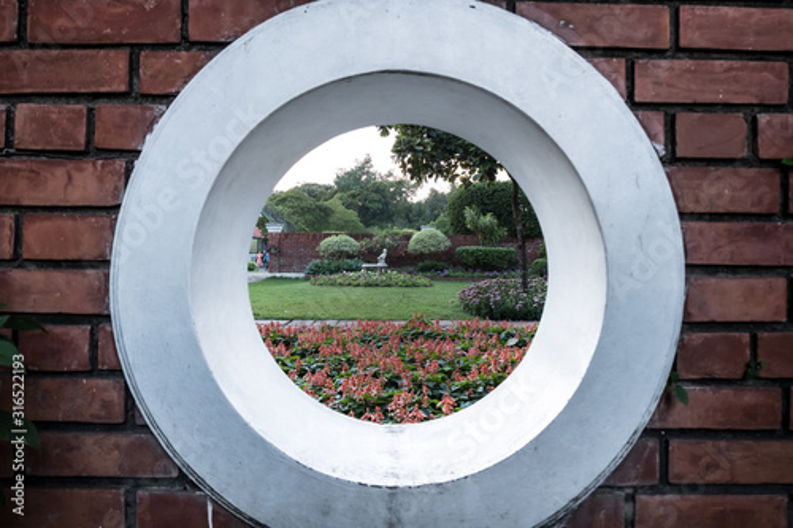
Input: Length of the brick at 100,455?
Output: 0.200 meters
